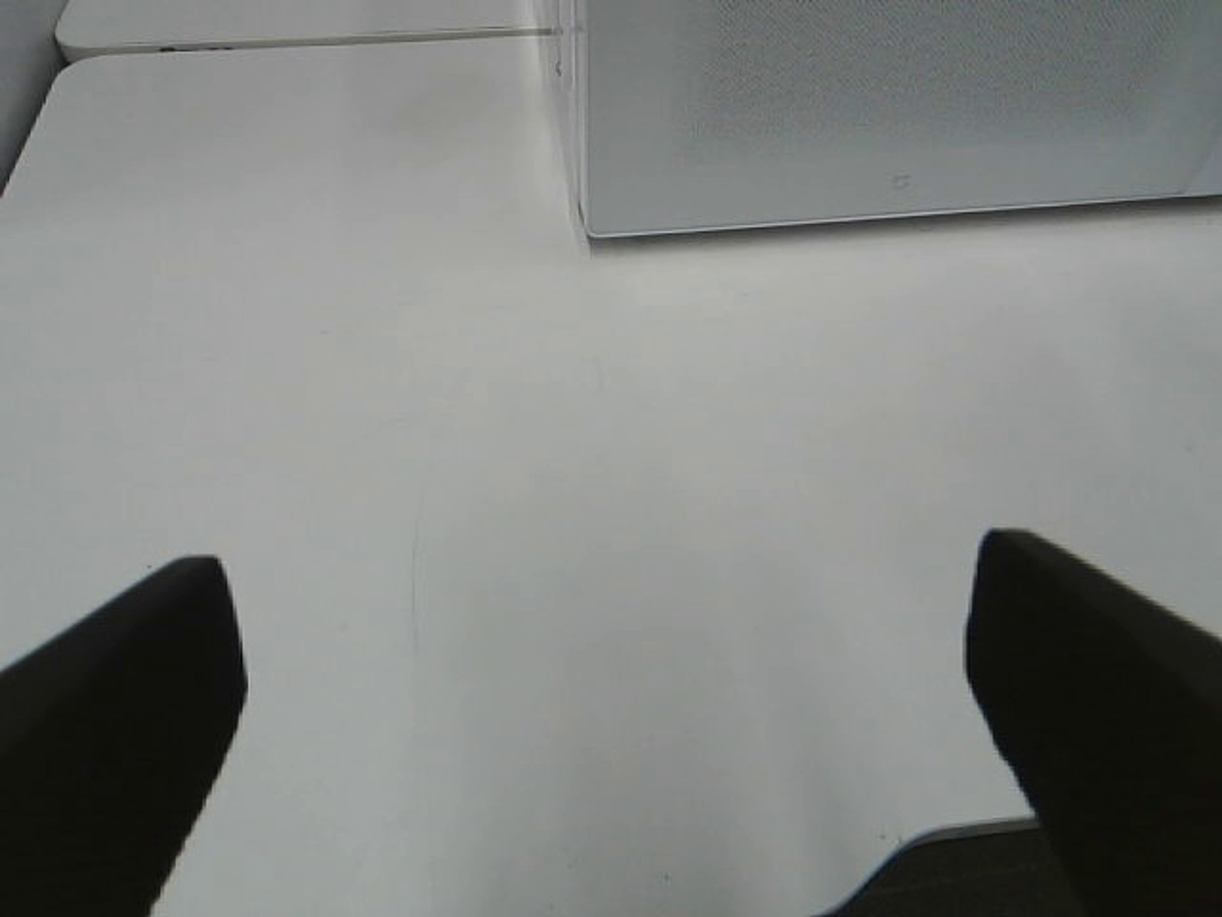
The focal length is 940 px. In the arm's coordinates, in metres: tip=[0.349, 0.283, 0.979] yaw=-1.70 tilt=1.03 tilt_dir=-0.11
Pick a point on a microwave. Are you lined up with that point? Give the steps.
Microwave: pixel (881, 96)
Spot straight below the gripper: below the picture
Offset right in the picture ≈ 0.141 m
Offset up in the picture ≈ 0.383 m
Picture right, in the arm's axes = (cos(yaw), sin(yaw)) = (cos(-1.70), sin(-1.70)) = (-0.129, -0.992)
Picture up, in the arm's axes = (-sin(yaw), cos(yaw)) = (0.992, -0.129)
Move = offset right × picture right + offset up × picture up = 0.141 × (-0.129, -0.992) + 0.383 × (0.992, -0.129) = (0.362, -0.189) m
Goal = tip + move = (0.349, 0.283) + (0.362, -0.189) = (0.711, 0.094) m
Length of the move = √(0.362² + (-0.189)²) = 0.408 m
Lined up (within 0.02 m)? 0.408 ≥ 0.02, so no
